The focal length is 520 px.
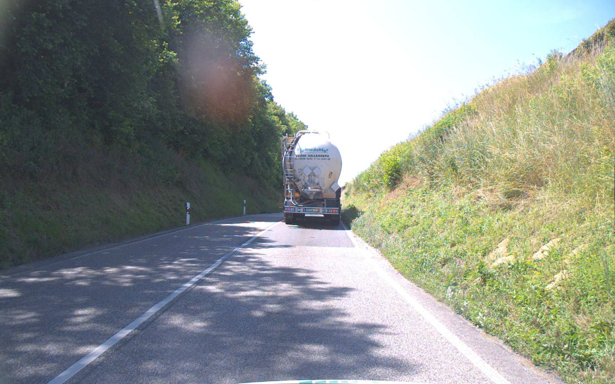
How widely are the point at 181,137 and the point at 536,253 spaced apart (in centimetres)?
2583

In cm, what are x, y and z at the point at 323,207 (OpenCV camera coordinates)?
(46, 71, 2098)

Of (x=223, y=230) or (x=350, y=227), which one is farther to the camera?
(x=350, y=227)

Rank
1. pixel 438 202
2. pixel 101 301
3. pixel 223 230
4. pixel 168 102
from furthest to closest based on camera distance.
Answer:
pixel 168 102
pixel 223 230
pixel 438 202
pixel 101 301

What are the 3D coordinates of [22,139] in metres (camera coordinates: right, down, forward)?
(-7.70, -1.25, 13.73)

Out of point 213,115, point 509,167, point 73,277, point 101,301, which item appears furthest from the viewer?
point 213,115

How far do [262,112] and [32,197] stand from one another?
38.8 meters

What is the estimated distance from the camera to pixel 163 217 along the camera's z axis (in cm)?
2112

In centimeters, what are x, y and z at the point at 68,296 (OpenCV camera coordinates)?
(-335, 141, 709)

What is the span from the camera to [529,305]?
5.80 meters

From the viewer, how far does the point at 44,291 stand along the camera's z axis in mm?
7439

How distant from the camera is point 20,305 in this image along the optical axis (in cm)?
648

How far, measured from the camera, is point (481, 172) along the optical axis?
1105 cm

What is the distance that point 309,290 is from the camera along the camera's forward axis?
7672 millimetres

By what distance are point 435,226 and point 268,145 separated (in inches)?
1647

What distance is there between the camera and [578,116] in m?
9.69

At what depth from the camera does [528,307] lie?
19.2 ft

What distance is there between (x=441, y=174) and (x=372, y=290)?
632cm

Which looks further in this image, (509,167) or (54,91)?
(54,91)

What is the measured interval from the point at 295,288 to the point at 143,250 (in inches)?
233

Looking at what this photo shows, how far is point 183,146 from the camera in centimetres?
3093

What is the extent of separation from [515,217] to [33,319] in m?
7.31

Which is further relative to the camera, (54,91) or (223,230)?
(223,230)
